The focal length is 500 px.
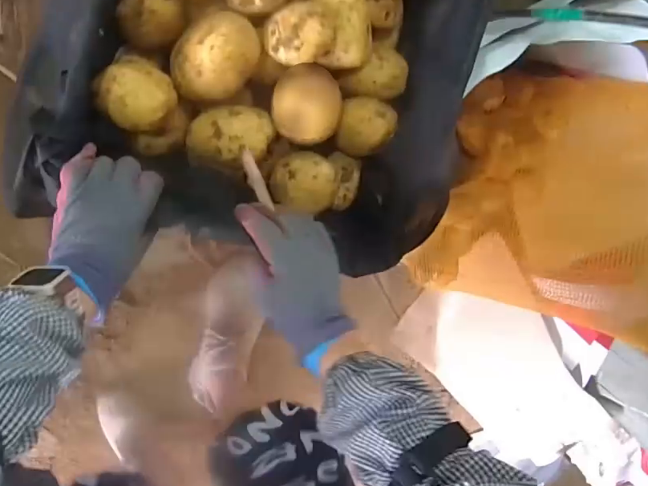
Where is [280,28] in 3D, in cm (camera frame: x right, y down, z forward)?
(-3.1, -19.4, 41.7)

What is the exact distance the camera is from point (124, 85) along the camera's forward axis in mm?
407

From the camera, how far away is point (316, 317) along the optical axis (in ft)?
1.310

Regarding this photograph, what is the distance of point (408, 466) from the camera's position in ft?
1.043

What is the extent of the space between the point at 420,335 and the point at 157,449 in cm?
53.2

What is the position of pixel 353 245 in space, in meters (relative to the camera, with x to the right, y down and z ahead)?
(0.030, 0.002, 0.513)

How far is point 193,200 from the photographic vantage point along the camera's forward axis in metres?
0.463

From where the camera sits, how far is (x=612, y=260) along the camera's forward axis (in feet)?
2.192

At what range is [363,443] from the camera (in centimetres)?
34.5

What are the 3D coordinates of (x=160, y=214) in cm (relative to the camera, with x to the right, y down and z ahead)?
(-15.4, -2.8, 45.1)

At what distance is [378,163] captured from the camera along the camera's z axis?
0.541 m

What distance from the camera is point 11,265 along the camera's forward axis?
2.107 feet

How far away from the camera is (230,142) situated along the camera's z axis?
0.459 meters
